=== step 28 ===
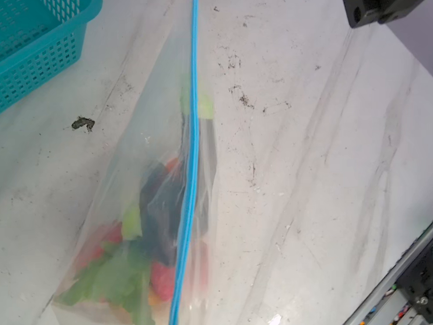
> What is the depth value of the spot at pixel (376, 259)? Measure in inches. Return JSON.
{"answer_in": 18.3}
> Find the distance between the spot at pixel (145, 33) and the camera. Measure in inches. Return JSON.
{"answer_in": 19.4}
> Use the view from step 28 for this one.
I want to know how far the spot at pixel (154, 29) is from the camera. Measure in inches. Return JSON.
{"answer_in": 19.7}
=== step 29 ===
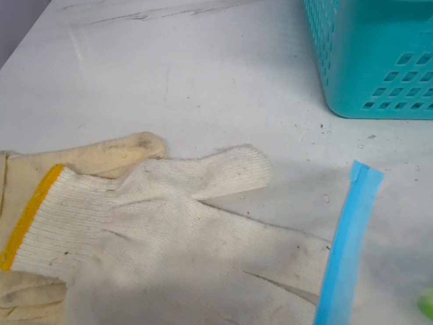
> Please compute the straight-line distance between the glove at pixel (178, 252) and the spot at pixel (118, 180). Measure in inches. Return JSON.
{"answer_in": 2.3}
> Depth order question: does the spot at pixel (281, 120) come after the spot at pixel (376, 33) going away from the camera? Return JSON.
{"answer": true}
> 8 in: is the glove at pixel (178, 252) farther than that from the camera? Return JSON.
{"answer": false}
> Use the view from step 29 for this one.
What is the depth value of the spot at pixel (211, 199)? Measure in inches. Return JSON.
{"answer_in": 7.8}
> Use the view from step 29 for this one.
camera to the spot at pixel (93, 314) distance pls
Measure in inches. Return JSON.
{"answer_in": 5.2}
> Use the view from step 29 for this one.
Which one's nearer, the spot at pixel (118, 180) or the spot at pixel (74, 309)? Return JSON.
{"answer": "spot at pixel (74, 309)"}
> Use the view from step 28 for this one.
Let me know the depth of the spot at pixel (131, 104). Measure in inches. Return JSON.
{"answer_in": 17.4}
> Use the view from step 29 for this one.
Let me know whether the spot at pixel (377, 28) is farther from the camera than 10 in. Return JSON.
{"answer": false}
